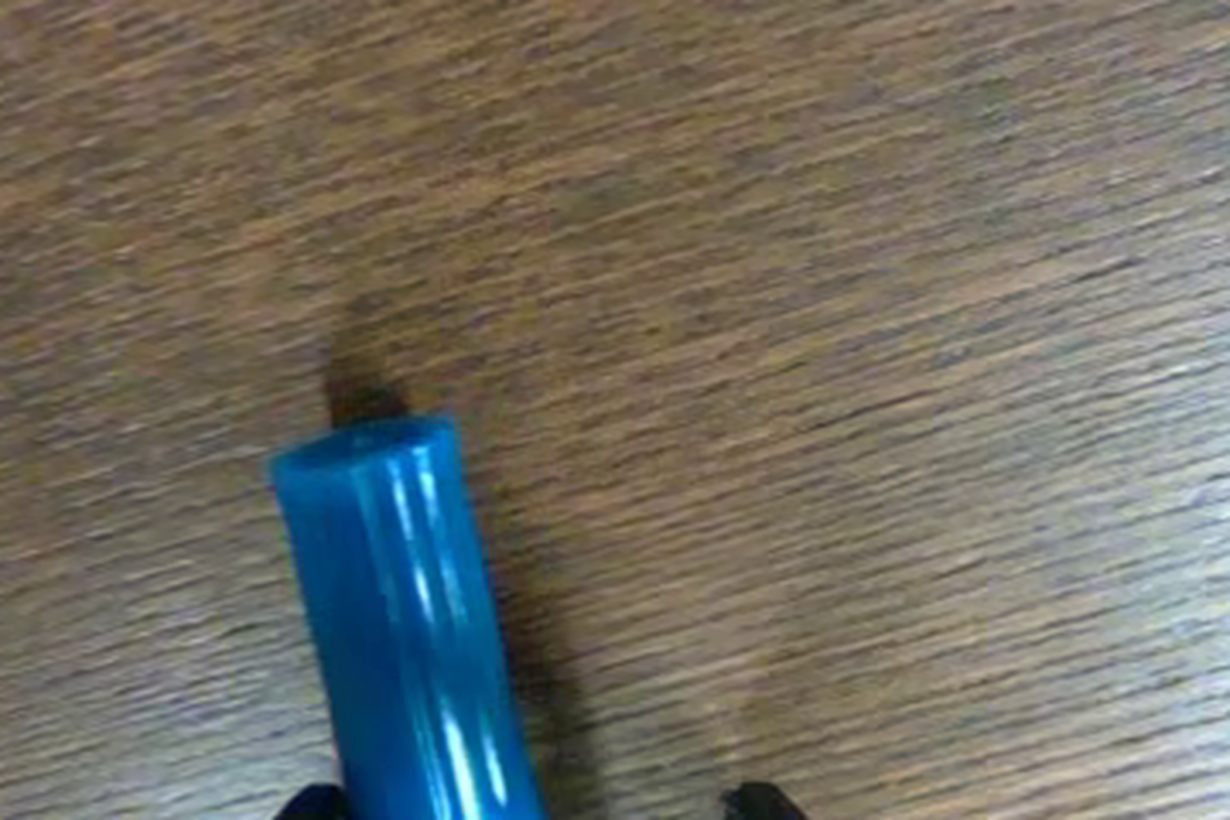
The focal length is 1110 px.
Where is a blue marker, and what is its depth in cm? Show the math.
Position in the image: (370, 490)
Endpoints: (342, 771), (522, 730)
Size in the image = sqrt((522 - 342)**2 + (771 - 730)**2) = 185 px
Actual size ~ 1.4 cm
Distance from the camera = focal length * actual size / size in the image = 1110 * 1.4 / 185 = 8.4 cm
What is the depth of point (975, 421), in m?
0.092
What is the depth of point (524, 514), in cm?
9.6
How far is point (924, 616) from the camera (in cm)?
9.7
